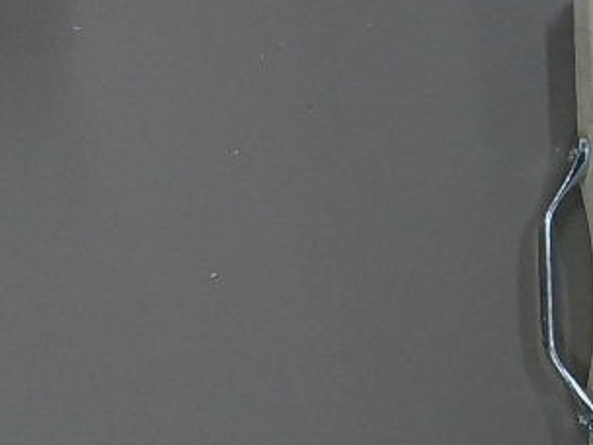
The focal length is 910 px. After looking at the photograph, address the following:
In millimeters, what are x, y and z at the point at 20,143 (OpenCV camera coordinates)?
(-105, -30, 345)

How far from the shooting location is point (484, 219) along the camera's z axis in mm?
358

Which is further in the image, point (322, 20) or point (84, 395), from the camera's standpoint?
point (322, 20)

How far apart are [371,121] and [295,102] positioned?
0.102 feet

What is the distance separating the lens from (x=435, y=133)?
0.360 m

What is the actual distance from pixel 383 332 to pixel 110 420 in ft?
0.353

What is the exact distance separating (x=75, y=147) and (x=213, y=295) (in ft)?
0.254

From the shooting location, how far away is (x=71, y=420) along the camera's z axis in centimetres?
33.5

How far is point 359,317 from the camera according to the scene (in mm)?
349

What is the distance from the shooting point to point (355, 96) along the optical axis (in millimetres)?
358

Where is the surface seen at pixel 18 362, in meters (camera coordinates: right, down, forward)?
(-0.102, 0.051, 0.336)

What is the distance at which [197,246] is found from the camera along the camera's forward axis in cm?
34.7

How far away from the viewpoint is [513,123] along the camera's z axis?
363 mm

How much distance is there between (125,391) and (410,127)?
0.149 m

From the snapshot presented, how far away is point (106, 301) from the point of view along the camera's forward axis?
34.1 cm

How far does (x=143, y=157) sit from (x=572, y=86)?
174 millimetres

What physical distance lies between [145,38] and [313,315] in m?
0.126

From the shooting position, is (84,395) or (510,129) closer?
(84,395)

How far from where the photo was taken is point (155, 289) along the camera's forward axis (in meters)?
0.344

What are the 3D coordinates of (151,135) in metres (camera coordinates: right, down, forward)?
(-0.056, -0.033, 0.349)
